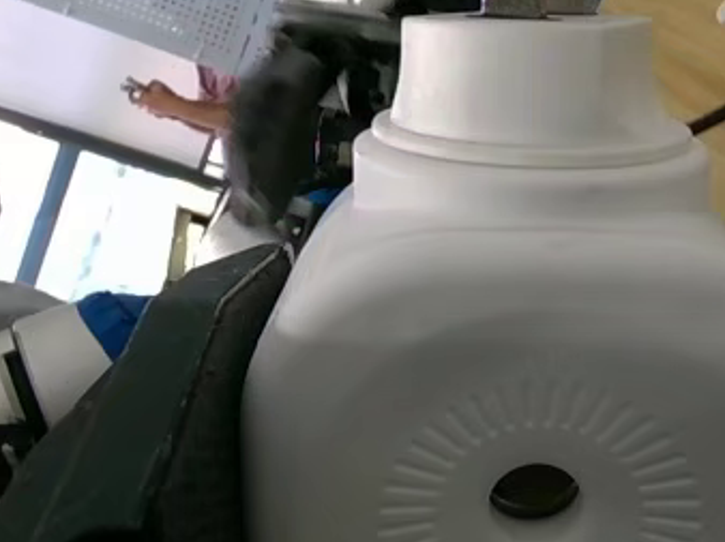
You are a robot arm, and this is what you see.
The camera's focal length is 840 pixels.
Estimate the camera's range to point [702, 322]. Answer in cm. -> About 7.1 centimeters
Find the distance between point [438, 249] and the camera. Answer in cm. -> About 7.6 centimeters
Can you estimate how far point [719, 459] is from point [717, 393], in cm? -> About 0.7 centimeters
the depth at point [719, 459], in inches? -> About 2.9 inches
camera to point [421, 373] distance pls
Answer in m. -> About 0.075 meters
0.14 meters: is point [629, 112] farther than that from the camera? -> No
